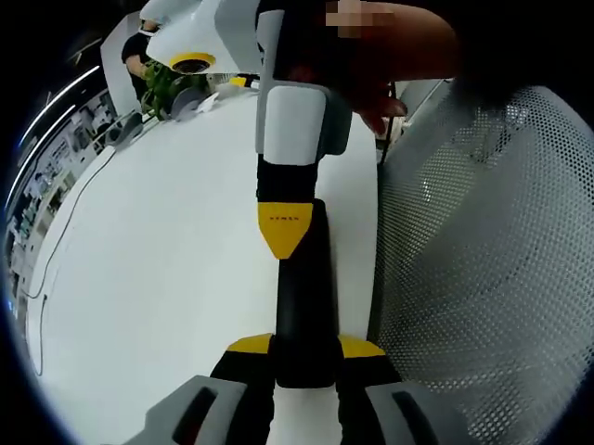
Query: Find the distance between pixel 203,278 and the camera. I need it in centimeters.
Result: About 14.6 cm from the camera.
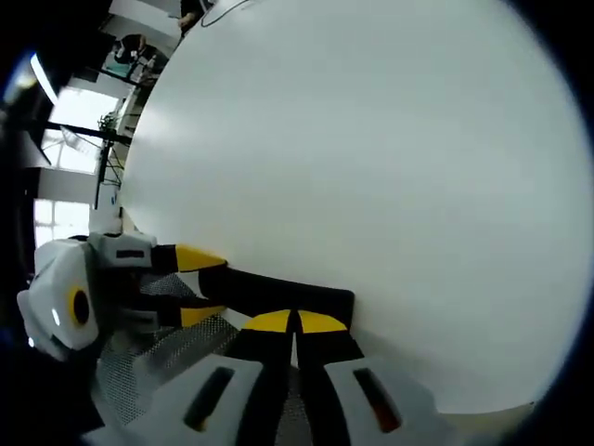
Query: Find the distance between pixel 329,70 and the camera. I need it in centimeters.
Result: About 13.7 cm from the camera.
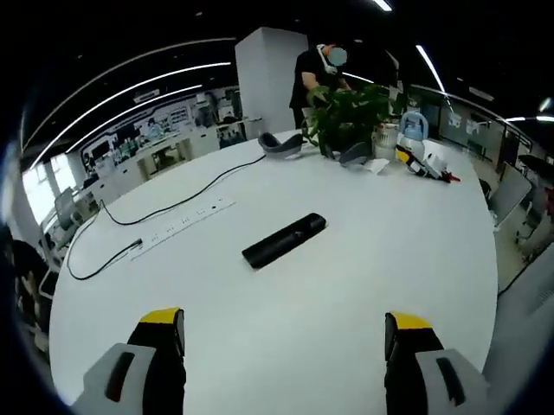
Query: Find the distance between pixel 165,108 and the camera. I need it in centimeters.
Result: About 293.7 cm from the camera.
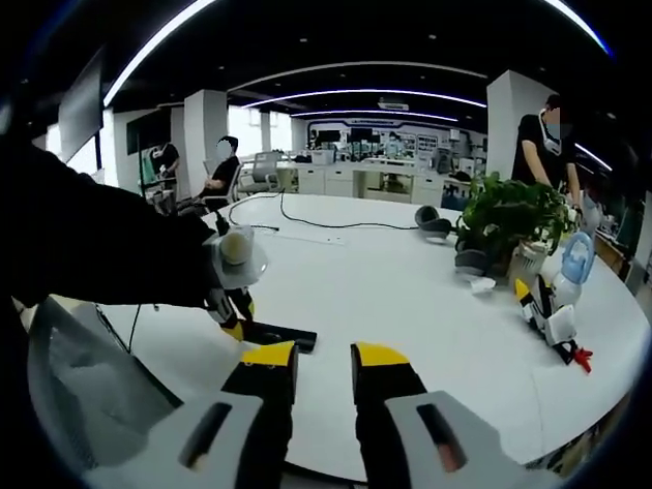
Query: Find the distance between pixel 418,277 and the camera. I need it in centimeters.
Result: About 52.3 cm from the camera.
